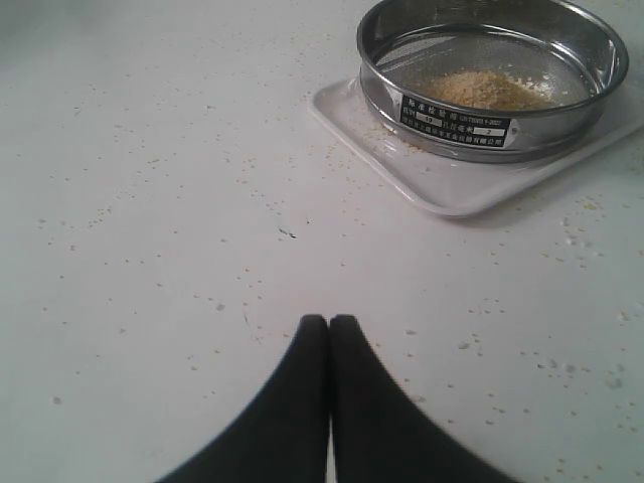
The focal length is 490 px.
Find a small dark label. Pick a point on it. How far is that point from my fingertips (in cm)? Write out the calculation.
Where the fingertips would meet: at (327, 351), depth ≈ 12.0 cm
Small dark label: at (441, 123), depth ≈ 34.2 cm
Ahead = object depth − fingertip depth = 34.2 − 12.0 = 22.2 cm
Right of the fingertips ≈ 8.2 cm
Down from the fingertips ≈ -9.8 cm
Straight-line distance = √(ahead² + right² + down²) = √(22.2² + 8.2² + (-9.8)²) = 25.6 cm
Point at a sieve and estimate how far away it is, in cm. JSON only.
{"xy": [548, 44], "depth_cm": 44.1}
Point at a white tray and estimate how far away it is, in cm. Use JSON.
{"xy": [446, 186], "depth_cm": 34.5}
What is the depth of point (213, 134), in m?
0.404
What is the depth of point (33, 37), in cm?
54.7
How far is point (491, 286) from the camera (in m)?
0.282
